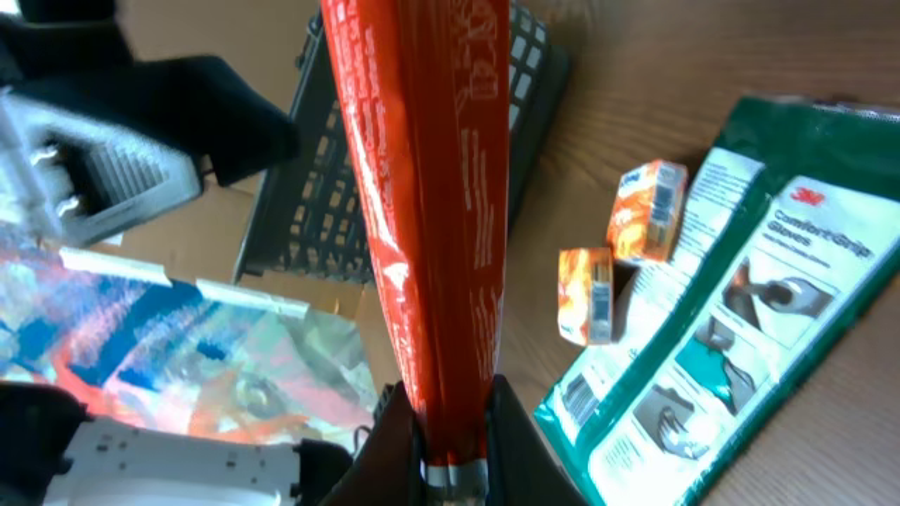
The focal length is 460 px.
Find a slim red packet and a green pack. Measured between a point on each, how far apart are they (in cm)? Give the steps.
Slim red packet: at (419, 51), depth: about 5.9 cm
Green pack: at (738, 311), depth: about 26.7 cm
Difference across the image: about 18.6 cm
Depth difference = 26.7 - 5.9 = 20.8 cm
Distance = sqrt(difference across the image^2 + depth difference^2) = sqrt(18.6^2 + 20.8^2) = 27.9 cm
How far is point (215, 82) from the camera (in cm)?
20.9
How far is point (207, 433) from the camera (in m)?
1.033
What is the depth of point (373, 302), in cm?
95.1
